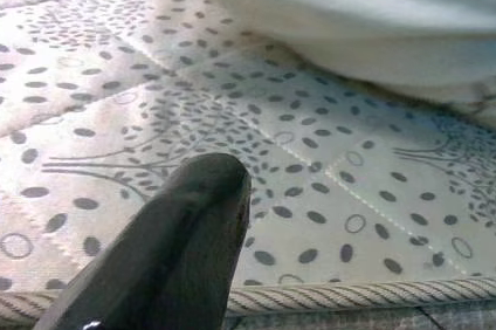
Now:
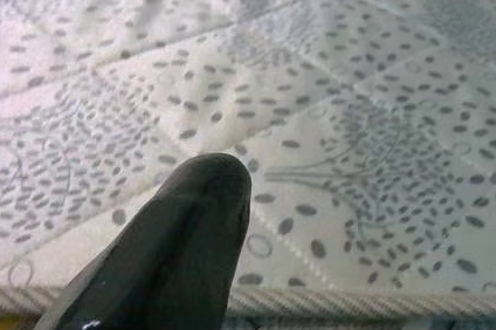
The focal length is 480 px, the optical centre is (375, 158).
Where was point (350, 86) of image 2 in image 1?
[172, 71]
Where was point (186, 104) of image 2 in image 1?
out of view
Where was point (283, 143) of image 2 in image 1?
[75, 131]
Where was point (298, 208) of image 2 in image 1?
[77, 202]
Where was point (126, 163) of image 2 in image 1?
out of view
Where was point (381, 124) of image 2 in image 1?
[199, 112]
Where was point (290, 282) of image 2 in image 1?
[46, 285]
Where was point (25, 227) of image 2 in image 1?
out of view
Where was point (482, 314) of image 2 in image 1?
[269, 307]
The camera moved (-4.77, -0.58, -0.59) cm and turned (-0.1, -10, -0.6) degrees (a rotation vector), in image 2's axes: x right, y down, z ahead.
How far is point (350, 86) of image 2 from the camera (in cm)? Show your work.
In image 1: (172, 71)
Lens distortion: small
Without the rotation = (172, 71) rotated by (0.1, 10, 0.6) degrees = (266, 73)
Parallax in x = 266 - 350 = -84 px
Pixels from centre = 266 - 375 = -109 px
Depth = (focal length * move right - pixels from centre * move ahead) / parallax = (480 * (-4.77) - (-109) * (-0.59)) / (-84) = (-2289.6 - 64.31) / (-84) = -2353.91 / (-84) = 28.0 cm
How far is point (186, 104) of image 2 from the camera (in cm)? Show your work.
In image 1: out of view, so can't triangulate
Depth ≈ 24.4 cm
